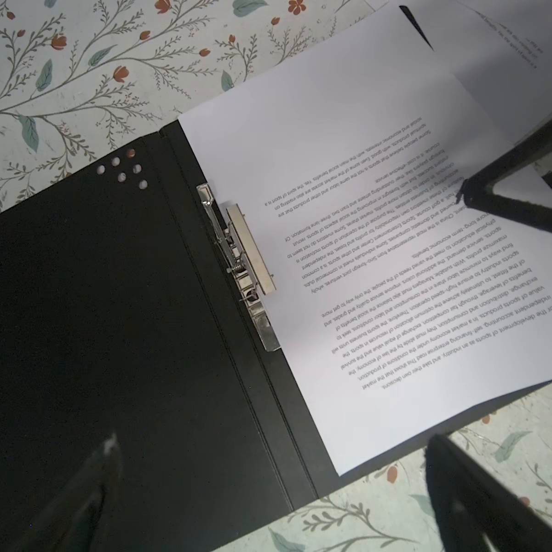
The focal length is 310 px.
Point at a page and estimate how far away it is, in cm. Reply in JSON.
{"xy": [420, 307], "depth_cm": 23.6}
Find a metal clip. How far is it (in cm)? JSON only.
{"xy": [249, 271], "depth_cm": 24.4}
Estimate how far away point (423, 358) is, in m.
0.231
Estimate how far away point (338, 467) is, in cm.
22.6
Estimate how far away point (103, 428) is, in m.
0.243
